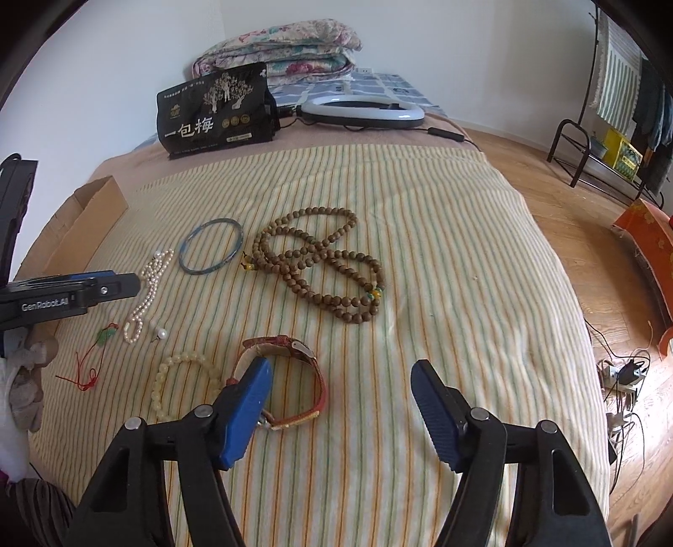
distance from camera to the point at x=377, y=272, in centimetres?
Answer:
19
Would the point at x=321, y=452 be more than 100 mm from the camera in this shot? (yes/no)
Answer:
yes
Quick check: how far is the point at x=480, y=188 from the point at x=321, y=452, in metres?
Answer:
0.31
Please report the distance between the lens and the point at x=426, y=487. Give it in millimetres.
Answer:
111
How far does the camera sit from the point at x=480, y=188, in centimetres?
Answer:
26
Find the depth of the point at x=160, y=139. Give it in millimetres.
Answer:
346
